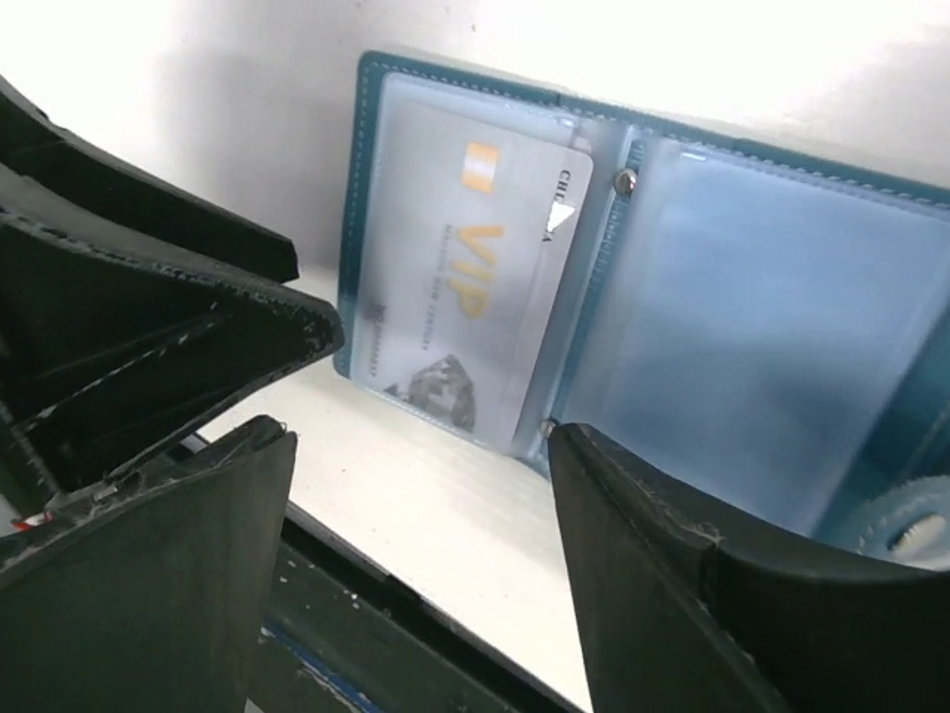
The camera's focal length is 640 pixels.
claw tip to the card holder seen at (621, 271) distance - 2.4 in
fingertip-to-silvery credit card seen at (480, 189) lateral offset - 0.6 in to the right
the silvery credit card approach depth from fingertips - 2.1 in
